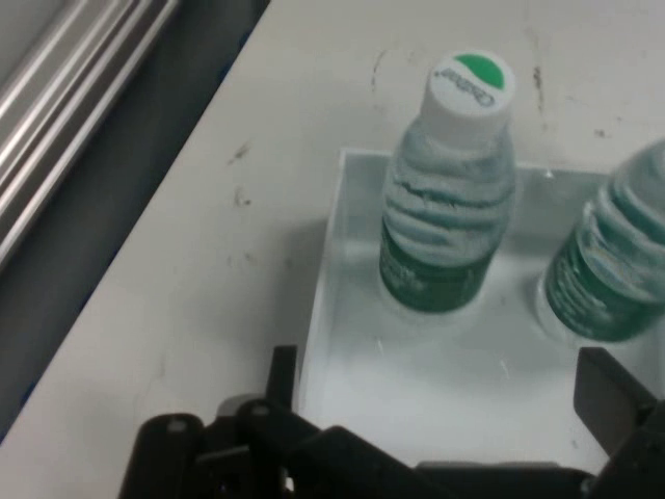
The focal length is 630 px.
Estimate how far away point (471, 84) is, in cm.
24.3
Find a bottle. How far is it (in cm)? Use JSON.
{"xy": [449, 187], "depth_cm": 27.2}
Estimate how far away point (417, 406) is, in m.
0.358
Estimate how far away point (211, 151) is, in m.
0.444
